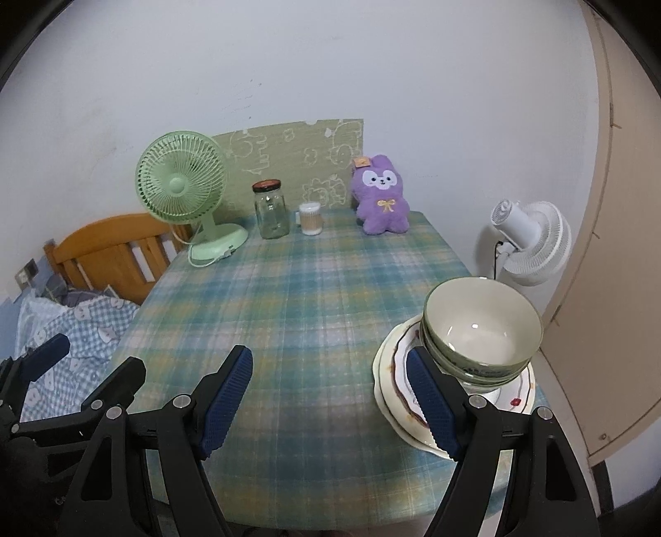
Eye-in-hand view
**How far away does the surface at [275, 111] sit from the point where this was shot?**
It's roughly 21.8 inches from the lens.

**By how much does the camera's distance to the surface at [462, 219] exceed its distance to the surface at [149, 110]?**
It's 11.2 inches farther away.

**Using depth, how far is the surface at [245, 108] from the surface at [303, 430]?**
I get 28.5 inches.

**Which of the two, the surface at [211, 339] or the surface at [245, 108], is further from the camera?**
The surface at [245, 108], I'd say.

